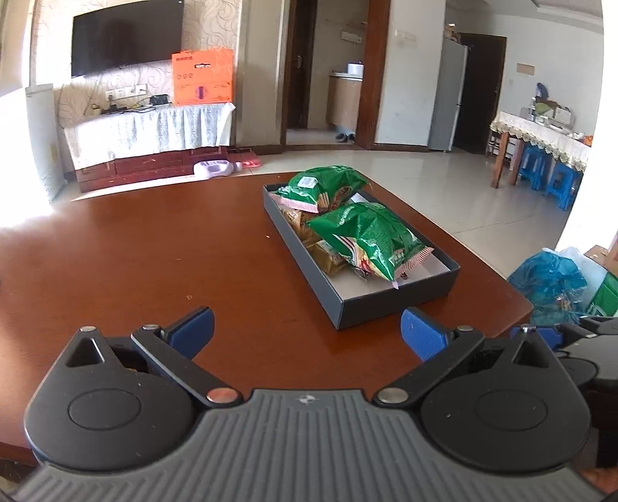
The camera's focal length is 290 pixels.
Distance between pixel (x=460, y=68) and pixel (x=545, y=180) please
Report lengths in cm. about 174.2 centimeters
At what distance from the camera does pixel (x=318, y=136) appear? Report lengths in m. about 3.146 meters
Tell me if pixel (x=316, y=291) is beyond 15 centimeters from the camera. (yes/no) yes
